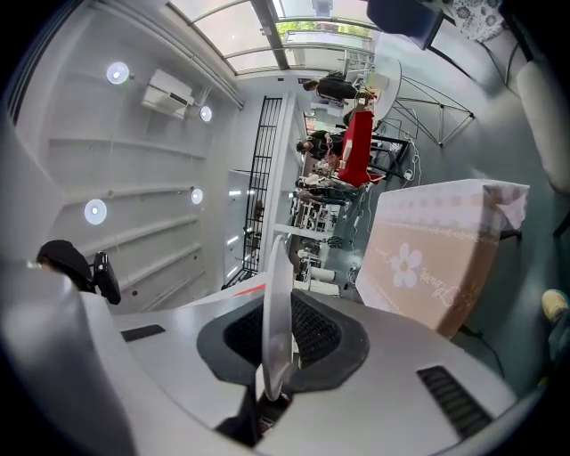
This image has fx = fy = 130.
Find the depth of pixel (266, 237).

Roughly 5.58 m.

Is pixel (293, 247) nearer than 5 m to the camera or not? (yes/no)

No.

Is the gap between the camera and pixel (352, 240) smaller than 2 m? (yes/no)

No.

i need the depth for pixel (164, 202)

Roughly 4.17 m.

